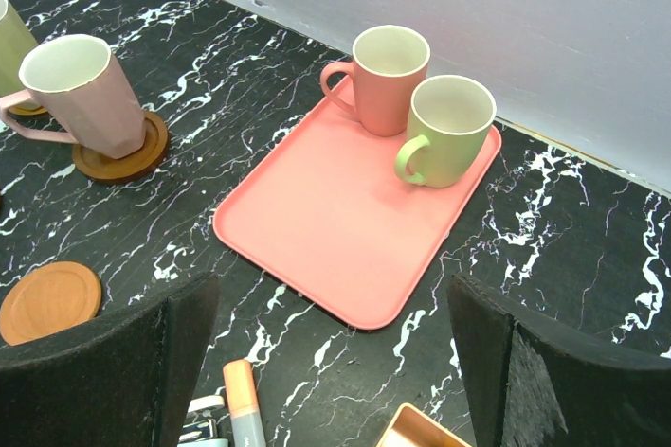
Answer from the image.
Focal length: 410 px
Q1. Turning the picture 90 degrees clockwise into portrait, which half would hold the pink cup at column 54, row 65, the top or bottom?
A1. top

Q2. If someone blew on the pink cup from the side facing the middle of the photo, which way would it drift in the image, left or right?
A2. left

